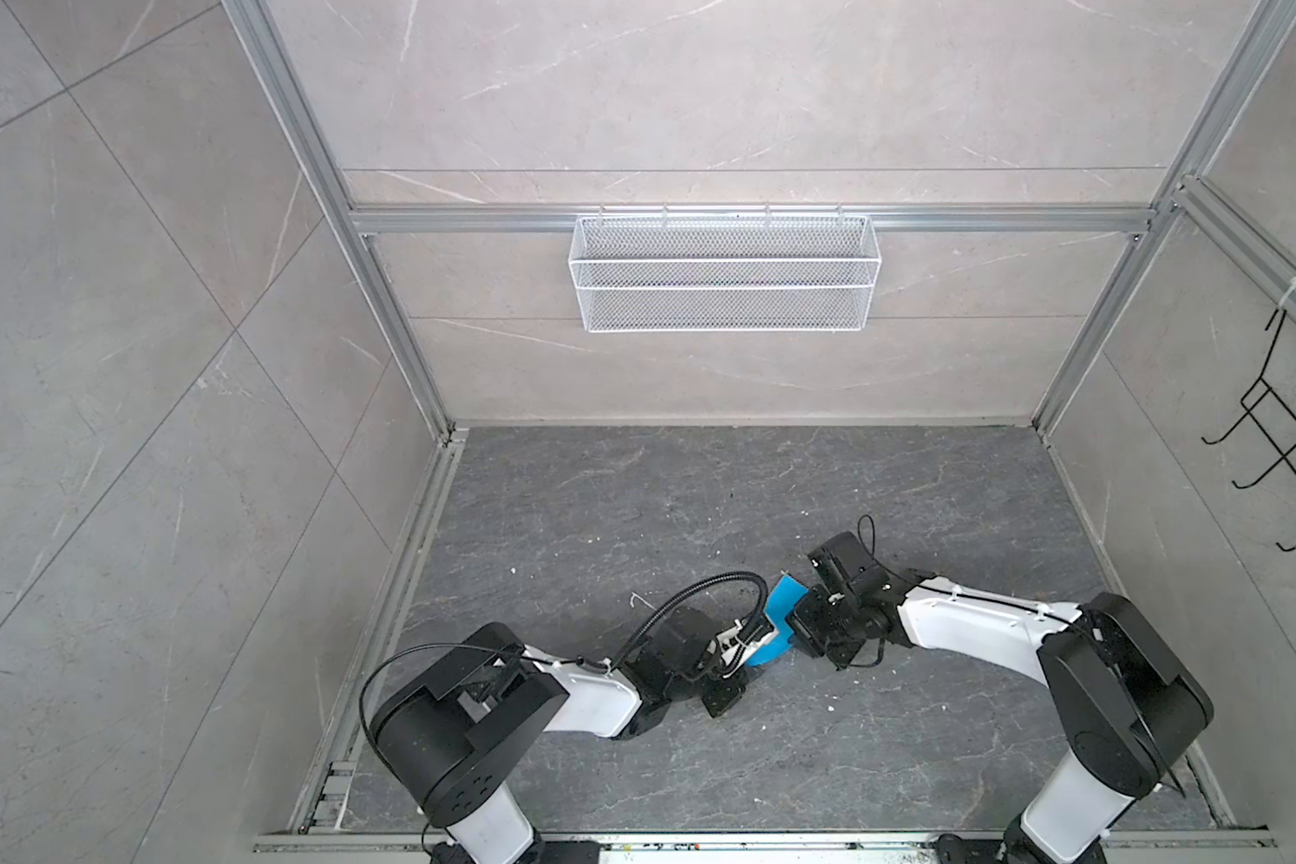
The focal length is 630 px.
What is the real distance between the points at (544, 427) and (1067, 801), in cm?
101.1
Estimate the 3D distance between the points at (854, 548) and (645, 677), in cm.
28.7
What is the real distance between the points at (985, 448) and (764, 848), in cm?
81.1
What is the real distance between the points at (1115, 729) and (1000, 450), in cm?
81.9
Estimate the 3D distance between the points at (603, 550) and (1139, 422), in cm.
89.4
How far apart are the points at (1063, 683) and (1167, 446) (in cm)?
67.7
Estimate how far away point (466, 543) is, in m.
1.061
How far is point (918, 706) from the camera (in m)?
0.886
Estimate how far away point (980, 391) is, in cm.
122.7
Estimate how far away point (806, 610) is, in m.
0.839
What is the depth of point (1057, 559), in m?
1.048
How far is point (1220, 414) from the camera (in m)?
0.865
